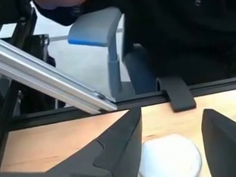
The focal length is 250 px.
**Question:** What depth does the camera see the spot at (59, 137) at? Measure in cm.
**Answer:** 24.6 centimetres

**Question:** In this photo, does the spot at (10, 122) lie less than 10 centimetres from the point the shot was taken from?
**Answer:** no

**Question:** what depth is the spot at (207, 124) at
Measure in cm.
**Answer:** 9.1 centimetres

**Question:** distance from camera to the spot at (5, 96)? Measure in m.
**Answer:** 0.258 metres

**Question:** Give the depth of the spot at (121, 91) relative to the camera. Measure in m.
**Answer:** 0.889 metres

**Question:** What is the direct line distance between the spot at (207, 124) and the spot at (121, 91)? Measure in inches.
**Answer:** 31.4 inches

